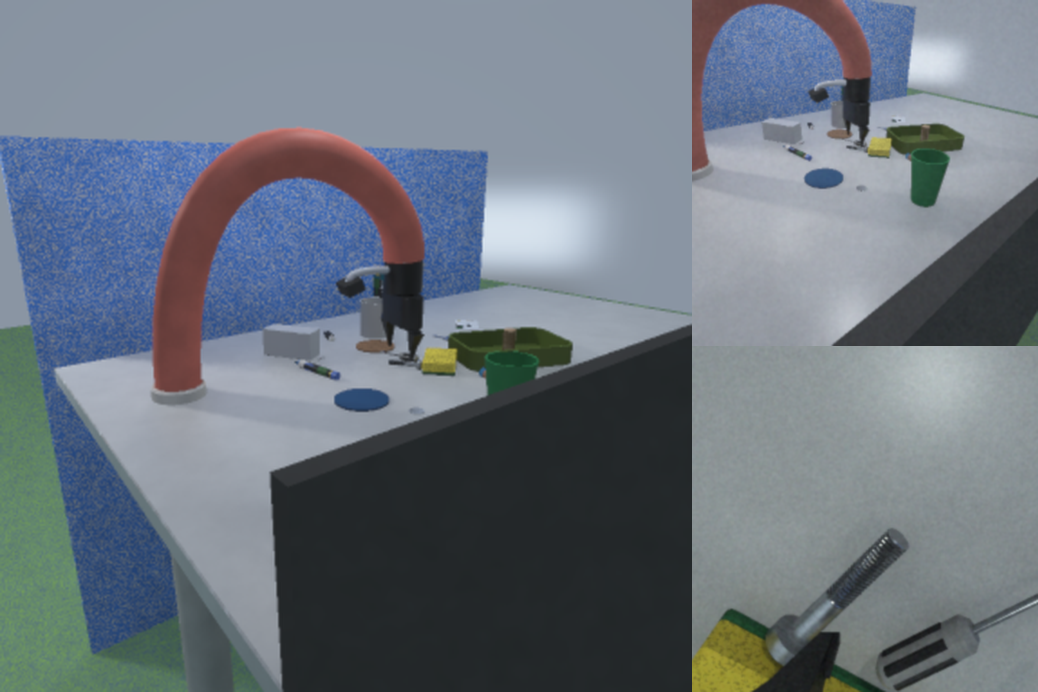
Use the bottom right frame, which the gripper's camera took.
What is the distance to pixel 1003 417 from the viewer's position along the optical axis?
142 mm

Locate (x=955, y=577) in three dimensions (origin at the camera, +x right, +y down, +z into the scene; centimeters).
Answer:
(3.4, 2.2, 16.9)

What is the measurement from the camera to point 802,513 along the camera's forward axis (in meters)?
0.17

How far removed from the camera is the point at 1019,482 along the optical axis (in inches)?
5.92

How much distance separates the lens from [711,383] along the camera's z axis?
151 millimetres

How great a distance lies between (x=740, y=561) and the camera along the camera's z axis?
6.97 inches

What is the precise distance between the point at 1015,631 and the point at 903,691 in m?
0.06

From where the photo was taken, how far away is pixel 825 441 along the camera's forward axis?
154 millimetres

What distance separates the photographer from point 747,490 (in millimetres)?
165

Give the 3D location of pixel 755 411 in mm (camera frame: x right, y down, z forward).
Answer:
(-35, -36, 153)

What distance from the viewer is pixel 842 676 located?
7.40 inches

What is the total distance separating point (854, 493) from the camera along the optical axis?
16.0 cm

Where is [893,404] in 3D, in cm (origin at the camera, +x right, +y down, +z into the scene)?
(0.9, -3.8, 14.5)
